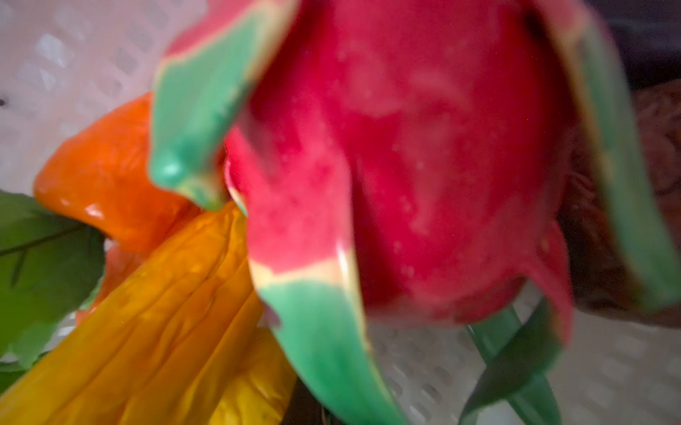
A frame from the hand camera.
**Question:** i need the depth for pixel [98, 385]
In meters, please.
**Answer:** 0.063

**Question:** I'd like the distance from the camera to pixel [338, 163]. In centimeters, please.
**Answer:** 4.3

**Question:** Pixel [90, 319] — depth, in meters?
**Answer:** 0.072

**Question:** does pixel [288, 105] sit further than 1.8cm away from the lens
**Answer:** Yes

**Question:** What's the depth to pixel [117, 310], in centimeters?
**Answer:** 7.3

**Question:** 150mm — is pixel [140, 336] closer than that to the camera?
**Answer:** Yes

